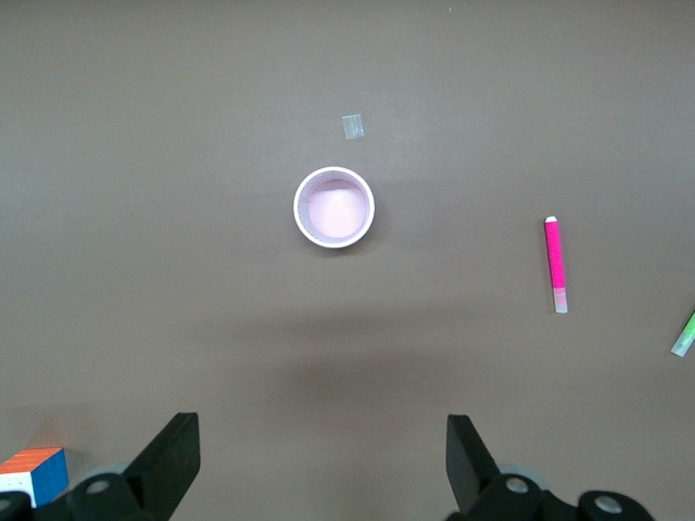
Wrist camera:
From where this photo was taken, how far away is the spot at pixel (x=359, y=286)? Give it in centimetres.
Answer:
I'd estimate 57.7 cm.
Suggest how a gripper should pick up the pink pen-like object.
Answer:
Grip across its narrow middle
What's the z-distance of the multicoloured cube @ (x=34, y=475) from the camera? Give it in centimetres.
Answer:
Around 55.8 cm.
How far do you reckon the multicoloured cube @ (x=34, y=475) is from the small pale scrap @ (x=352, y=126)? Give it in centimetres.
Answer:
The distance is about 62.8 cm.
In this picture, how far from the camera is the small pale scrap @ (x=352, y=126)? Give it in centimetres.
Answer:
The small pale scrap @ (x=352, y=126) sits about 55.1 cm away.
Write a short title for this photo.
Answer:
Scattered objects before a gripper
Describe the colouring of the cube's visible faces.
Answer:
The visible faces are orange, white and blue, with the orange one divided by thin lines.
